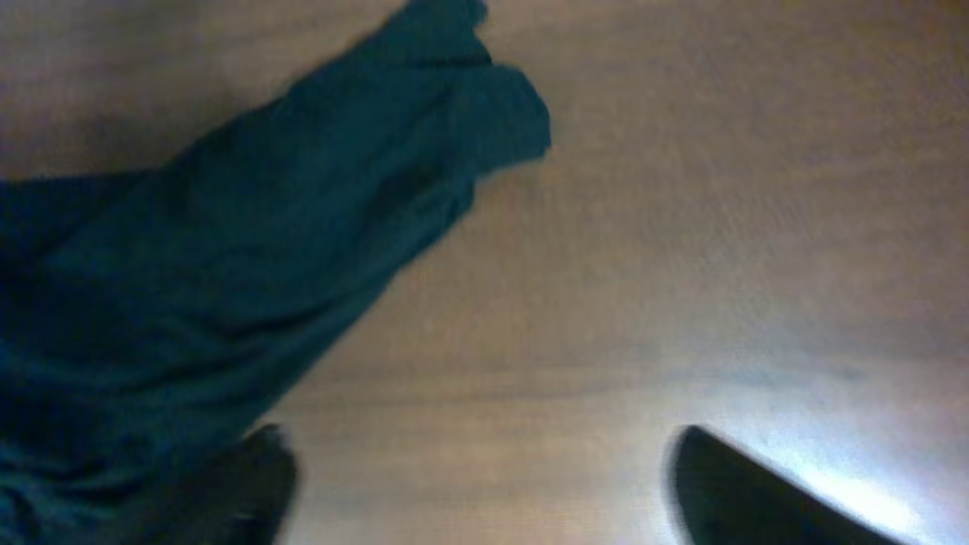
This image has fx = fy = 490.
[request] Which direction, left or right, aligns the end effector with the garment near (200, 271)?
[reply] left
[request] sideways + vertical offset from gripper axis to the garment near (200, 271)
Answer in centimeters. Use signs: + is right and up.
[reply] [-21.3, -8.3]
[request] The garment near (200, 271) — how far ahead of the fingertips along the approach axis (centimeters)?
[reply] 26.3
